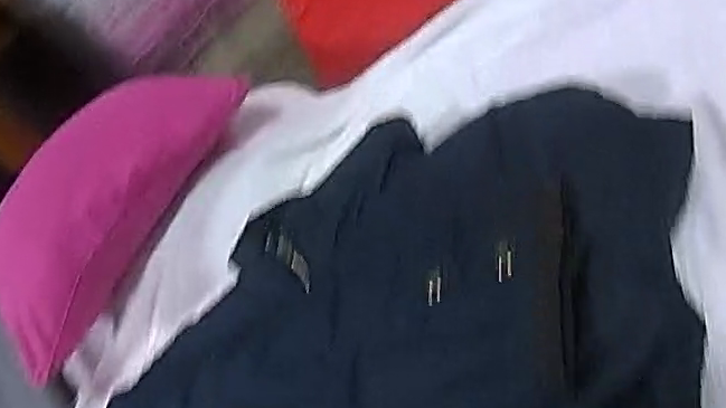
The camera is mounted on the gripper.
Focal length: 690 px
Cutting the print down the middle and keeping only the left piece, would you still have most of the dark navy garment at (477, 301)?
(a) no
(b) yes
(a) no
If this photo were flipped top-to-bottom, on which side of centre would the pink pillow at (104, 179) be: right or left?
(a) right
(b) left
(b) left
